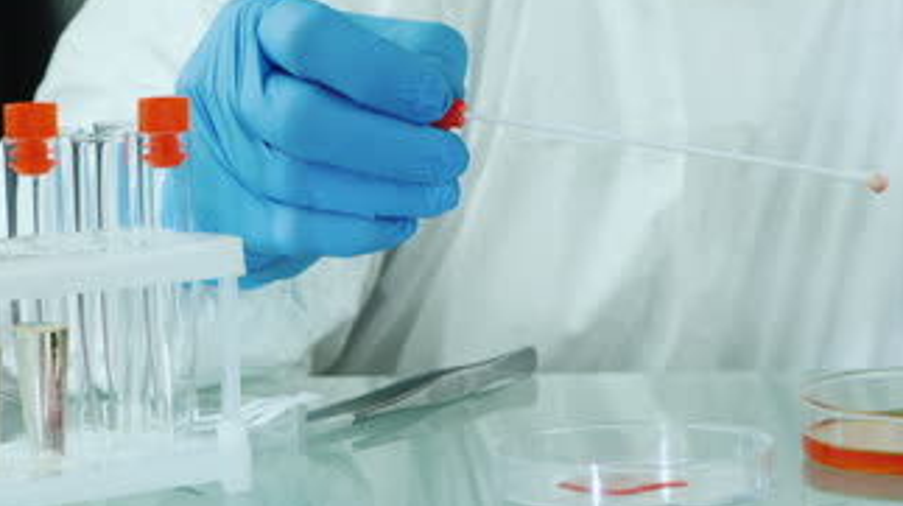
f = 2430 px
Prompt: How much more distant from the viewpoint is the blue latex glove near (320, 129) than the petri dish lid near (633, 468)? In millimeters, please. Answer in JSON.
Response: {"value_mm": 179}

Prompt: In this picture, how far from the camera is the glass test tube near (169, 297)? In millimeters, please. Answer in JSON.
Response: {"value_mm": 723}

Prompt: Determine whether the spot at (809, 174) or the metal tweezers near (434, 387) is closer to the camera. Answer in JSON.
Response: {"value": "metal tweezers near (434, 387)"}

Prompt: Ranking the spot at (132, 171) and the spot at (851, 18) by distance from the camera, which comes out farther? Answer in JSON.
Response: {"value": "spot at (851, 18)"}

Prompt: Tell me the distance between the camera and the spot at (26, 487). In millimeters, please. Answer in JSON.
Response: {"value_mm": 681}

